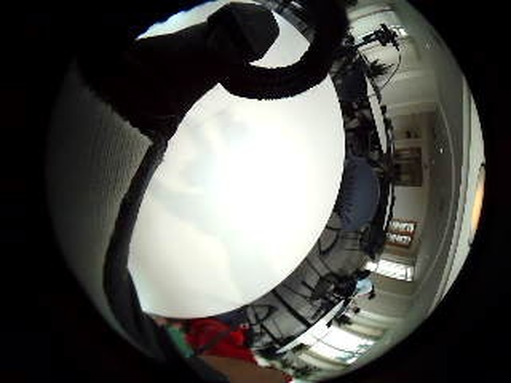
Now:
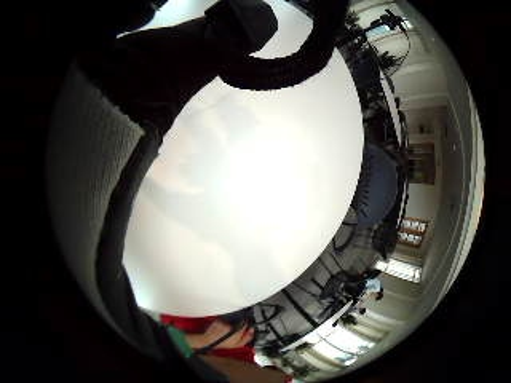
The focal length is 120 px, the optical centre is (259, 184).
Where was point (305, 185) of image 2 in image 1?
[290, 197]
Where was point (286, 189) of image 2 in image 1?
[275, 202]
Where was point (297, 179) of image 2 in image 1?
[283, 193]
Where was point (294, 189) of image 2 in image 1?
[281, 201]
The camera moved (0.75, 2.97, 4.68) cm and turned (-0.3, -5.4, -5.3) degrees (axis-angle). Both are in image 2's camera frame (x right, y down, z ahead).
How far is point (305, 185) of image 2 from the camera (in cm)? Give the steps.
Same point in image 1: (290, 197)
Lens distortion: small
Without the rotation = (290, 197) rotated by (0.3, 5.4, 5.3) degrees = (301, 200)
Parallax in y = 200 - 185 = 15 px
Pixels from centre = 200 - 184 = 16 px
Depth = (focal length * move down - pixels from centre * move ahead) / parallax = (120 * 2.97 - 16 * 4.68) / 15 = (356.4 - 74.88) / 15 = 281.52 / 15 = 18.8 cm
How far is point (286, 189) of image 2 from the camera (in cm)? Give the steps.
Same point in image 1: (275, 202)
Lens distortion: small
Without the rotation = (275, 202) rotated by (0.3, 5.4, 5.3) degrees = (285, 204)
Parallax in y = 204 - 189 = 15 px
Pixels from centre = 204 - 184 = 20 px
Depth = (focal length * move down - pixels from centre * move ahead) / parallax = (120 * 2.97 - 20 * 4.68) / 15 = (356.4 - 93.6) / 15 = 262.8 / 15 = 17.5 cm
